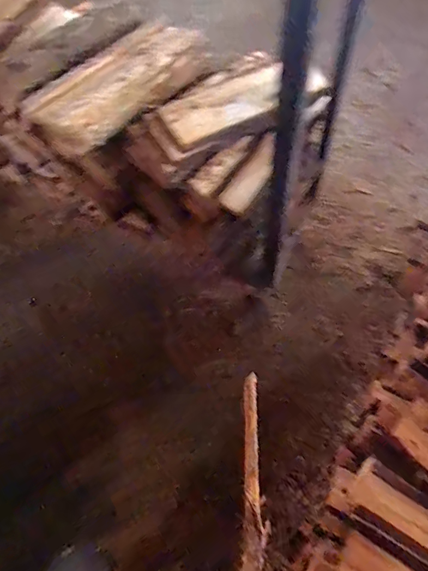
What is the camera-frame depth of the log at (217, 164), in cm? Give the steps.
Opposite edges: (251, 136), (196, 193)
Actual size across the view: about 22.1 cm
Size in the image = sqrt((251 - 196)^2 + (193 - 136)^2) = 79 px
Focal length: about 400 px
Distance = focal length * actual size / size in the image = 400 * 22.1 / 79 = 111.9 cm
